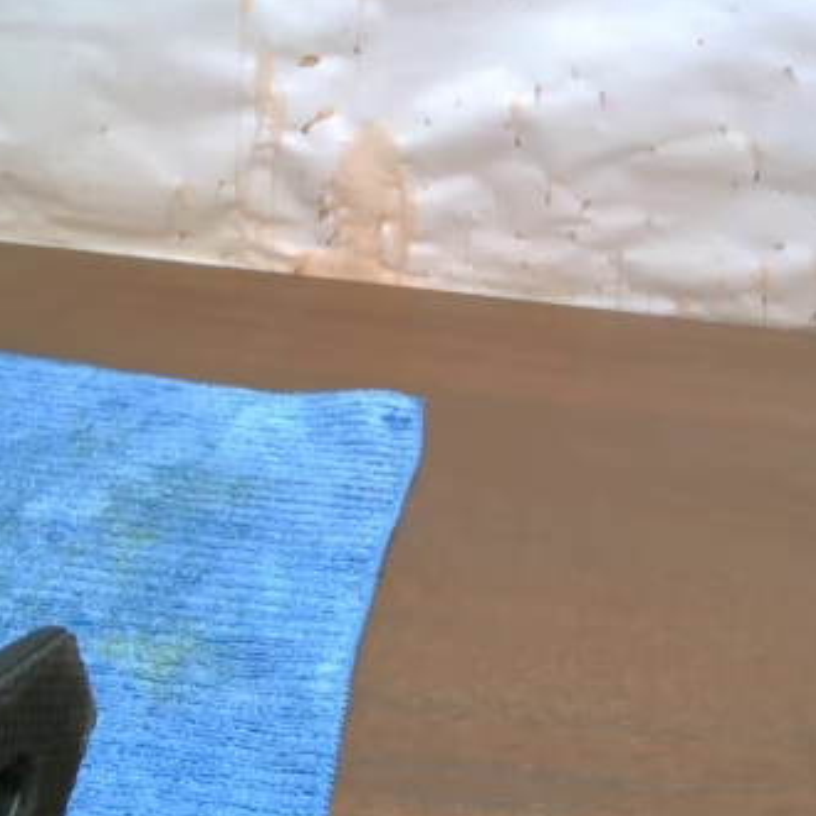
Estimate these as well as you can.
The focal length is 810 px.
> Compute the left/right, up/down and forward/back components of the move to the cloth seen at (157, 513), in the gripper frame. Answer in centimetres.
15.3 left; 14.5 down; 22.3 forward
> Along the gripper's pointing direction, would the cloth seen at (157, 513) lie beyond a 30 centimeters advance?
Nope.
